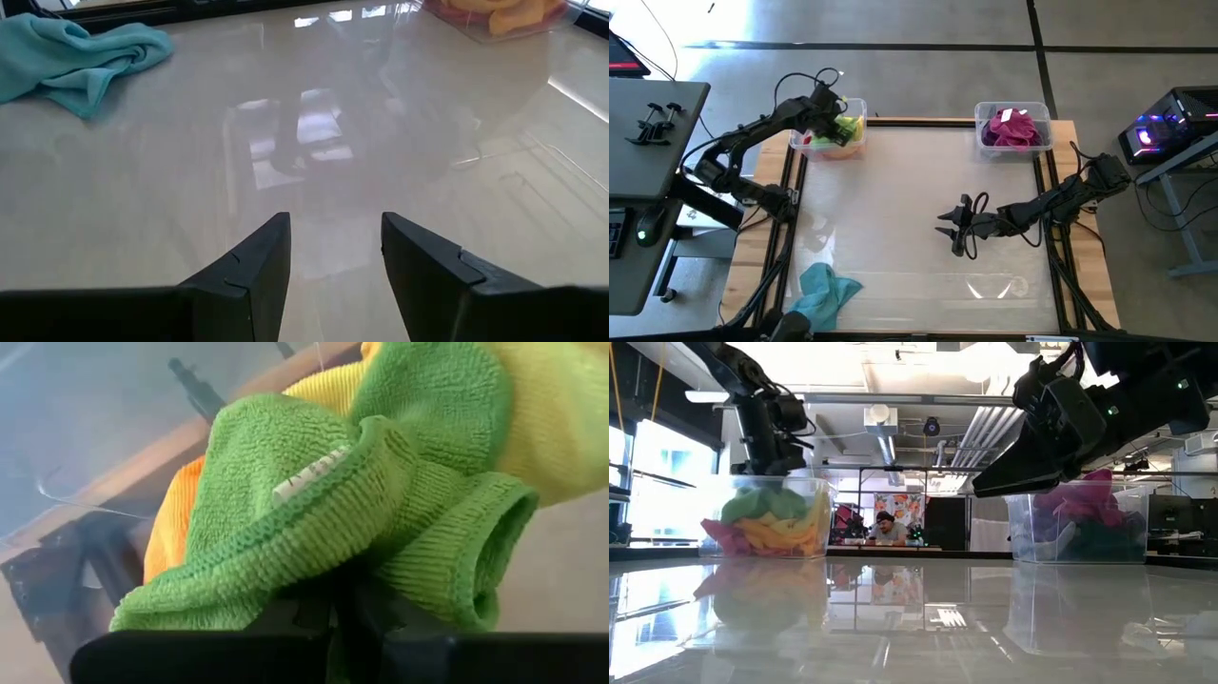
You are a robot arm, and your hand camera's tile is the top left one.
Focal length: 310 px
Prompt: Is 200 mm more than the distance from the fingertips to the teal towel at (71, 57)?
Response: no

